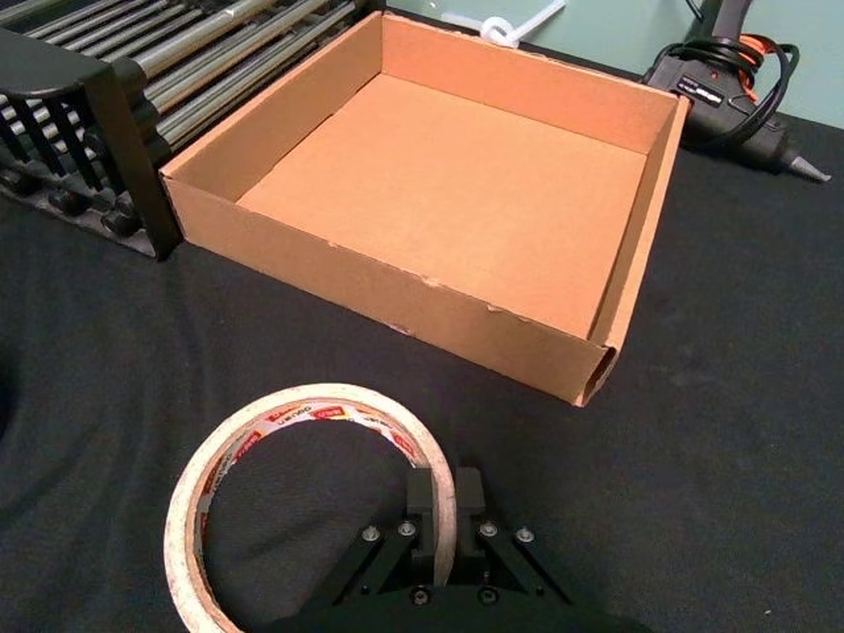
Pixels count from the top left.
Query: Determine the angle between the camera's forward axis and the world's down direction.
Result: Approximately 39°
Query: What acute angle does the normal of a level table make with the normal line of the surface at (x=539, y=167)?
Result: Approximately 0°
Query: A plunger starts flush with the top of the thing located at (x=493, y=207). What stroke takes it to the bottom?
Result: Approximately 3.7 centimeters
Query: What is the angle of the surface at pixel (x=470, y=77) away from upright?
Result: Approximately 3°
